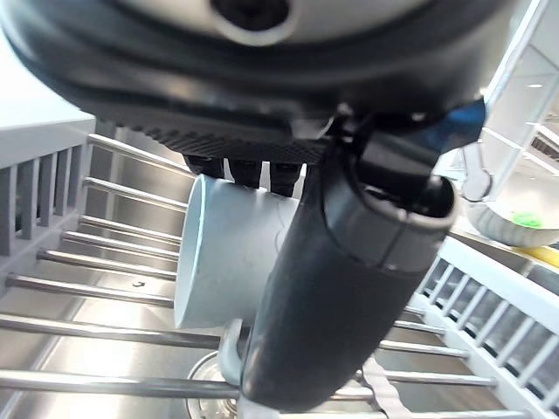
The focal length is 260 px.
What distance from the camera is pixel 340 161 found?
5.7 cm

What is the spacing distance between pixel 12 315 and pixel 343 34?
0.143m

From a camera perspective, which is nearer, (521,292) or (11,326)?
(11,326)

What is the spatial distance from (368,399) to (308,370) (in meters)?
0.078

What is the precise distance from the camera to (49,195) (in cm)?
17.2

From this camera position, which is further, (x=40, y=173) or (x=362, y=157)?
(x=40, y=173)

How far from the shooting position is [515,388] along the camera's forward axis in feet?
0.594

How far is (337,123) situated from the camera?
0.191 ft

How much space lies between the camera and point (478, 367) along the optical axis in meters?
0.206

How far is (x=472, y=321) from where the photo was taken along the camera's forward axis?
0.726 ft

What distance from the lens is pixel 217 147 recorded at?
0.247 ft

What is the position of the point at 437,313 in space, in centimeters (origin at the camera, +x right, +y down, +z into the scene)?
(13.7, 8.8, 24.8)

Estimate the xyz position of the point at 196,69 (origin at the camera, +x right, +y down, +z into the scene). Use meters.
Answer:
(-0.017, -0.027, 0.048)

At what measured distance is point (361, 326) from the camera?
0.063m

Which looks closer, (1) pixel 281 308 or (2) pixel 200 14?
(2) pixel 200 14

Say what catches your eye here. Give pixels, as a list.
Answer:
- white ceramic cup (229, 252)

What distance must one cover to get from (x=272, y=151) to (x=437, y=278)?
0.829ft

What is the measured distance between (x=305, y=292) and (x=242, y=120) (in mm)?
41
